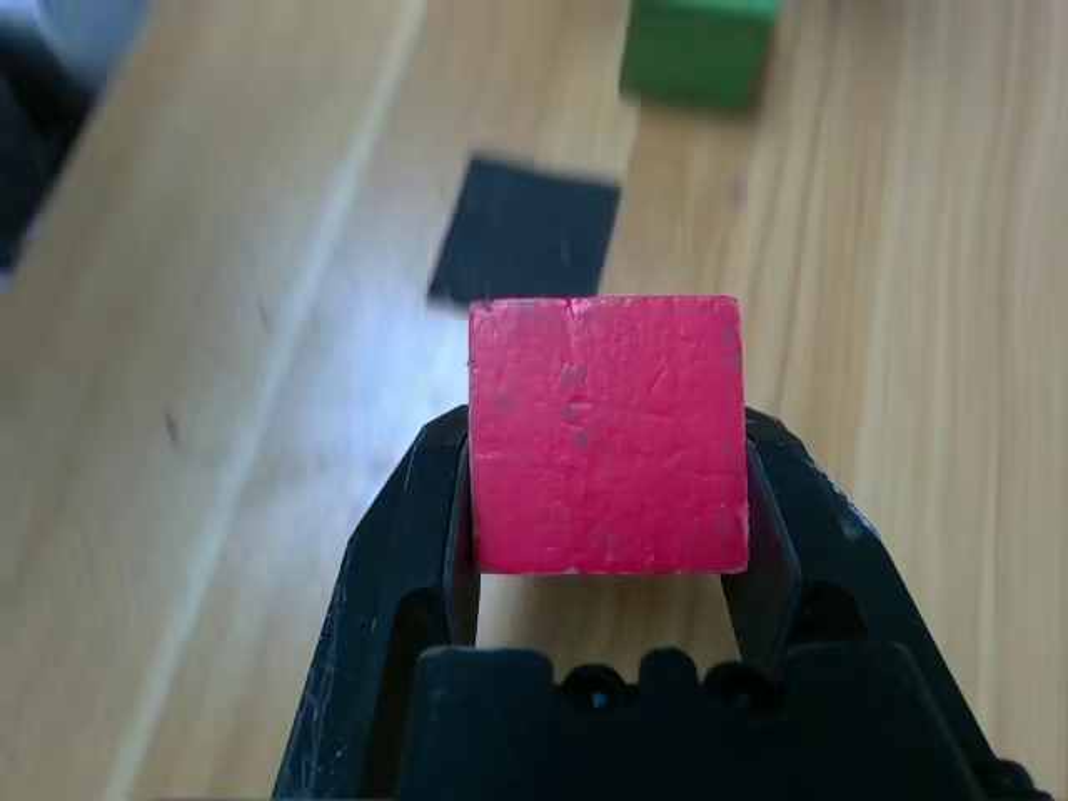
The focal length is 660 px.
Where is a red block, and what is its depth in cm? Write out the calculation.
Location: (608, 438)
Edges: (605, 298), (610, 575)
Size in pixels = √((610 - 605)² + (575 - 298)²) = 277 px
Physical size ≈ 4.2 cm
Distance from the camera = focal length × physical size / size in pixels = 660 × 4.2 / 277 = 10.0 cm
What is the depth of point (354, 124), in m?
0.203
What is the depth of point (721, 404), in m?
0.101
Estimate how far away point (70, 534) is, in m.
0.164
